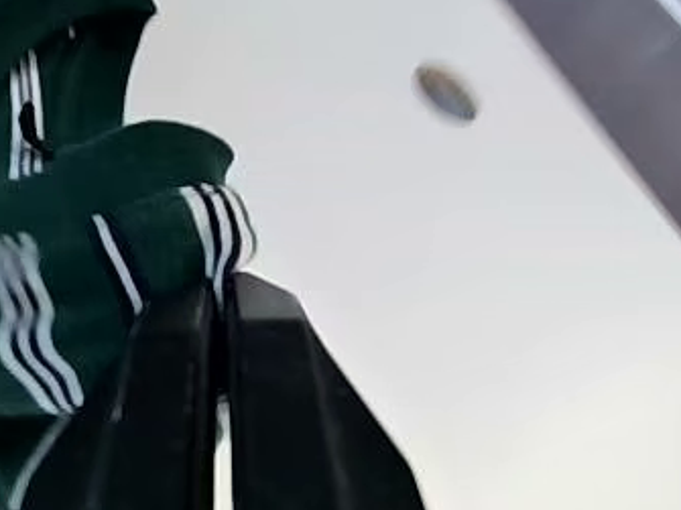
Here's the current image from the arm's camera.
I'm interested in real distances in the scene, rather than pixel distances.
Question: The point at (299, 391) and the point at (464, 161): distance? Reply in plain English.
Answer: The Euclidean distance from the point at (299, 391) to the point at (464, 161) measures 34.2 centimeters.

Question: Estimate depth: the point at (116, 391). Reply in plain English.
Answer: The estimated depth of the point at (116, 391) from the camera is 6.5 centimeters.

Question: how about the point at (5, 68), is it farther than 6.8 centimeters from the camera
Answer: Yep

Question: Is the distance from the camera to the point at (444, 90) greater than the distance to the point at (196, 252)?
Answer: Yep

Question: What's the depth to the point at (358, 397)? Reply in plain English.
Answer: From the lens, the point at (358, 397) is about 7.2 centimeters away.

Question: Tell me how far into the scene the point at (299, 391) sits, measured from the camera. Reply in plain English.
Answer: The camera depth at the point at (299, 391) is 6.9 centimeters.

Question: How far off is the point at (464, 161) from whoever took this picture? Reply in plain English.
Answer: Along the camera's viewing axis, the point at (464, 161) is 39.3 centimeters out.

